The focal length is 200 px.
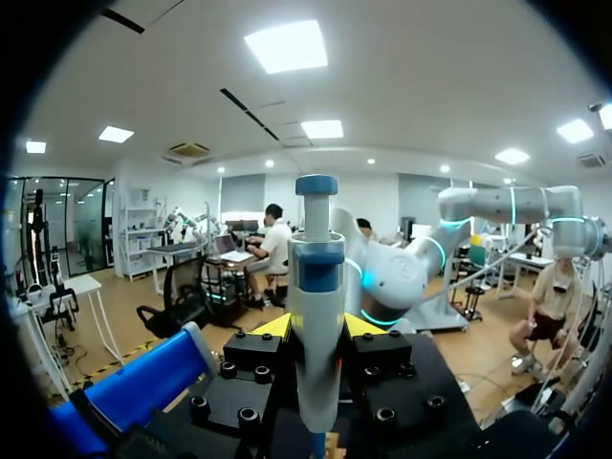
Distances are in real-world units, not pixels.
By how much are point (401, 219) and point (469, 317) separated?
137.29 inches

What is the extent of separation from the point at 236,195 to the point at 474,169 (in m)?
6.567

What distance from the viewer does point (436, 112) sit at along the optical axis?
1.918 meters

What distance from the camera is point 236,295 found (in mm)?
2584

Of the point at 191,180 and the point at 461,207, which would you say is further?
the point at 191,180

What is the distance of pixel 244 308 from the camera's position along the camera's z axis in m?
2.470

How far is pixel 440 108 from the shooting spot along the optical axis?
1.799 meters

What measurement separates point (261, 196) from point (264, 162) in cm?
142.2

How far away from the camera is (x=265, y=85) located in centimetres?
168.5

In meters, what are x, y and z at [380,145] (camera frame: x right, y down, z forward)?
(1.237, -1.770, 3.439)

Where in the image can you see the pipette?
[316, 269]

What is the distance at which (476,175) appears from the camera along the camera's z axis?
3.849 metres

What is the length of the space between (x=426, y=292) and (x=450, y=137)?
9.010 ft

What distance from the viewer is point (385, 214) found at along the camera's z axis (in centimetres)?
509.7

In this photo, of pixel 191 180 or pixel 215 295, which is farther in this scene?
pixel 191 180

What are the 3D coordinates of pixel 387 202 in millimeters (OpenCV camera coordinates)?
(1918, -966, 5068)

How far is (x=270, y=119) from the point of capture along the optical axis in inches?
99.01
